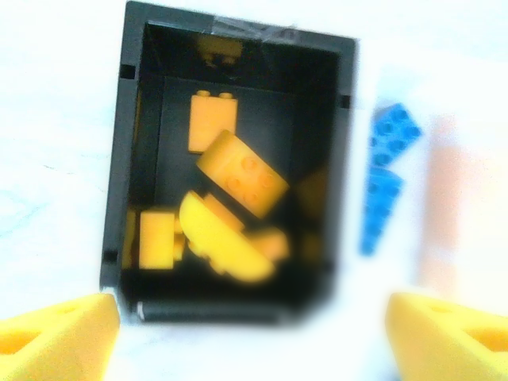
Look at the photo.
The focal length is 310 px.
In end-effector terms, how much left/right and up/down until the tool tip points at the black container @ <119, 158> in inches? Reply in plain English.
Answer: Centering the claw on the black container @ <119, 158> means moving it 2.5 inches left and 0.8 inches up.
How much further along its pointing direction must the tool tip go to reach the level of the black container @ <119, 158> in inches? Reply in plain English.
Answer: The along-axis distance from the fingertips to the black container @ <119, 158> works out to 2.9 inches.
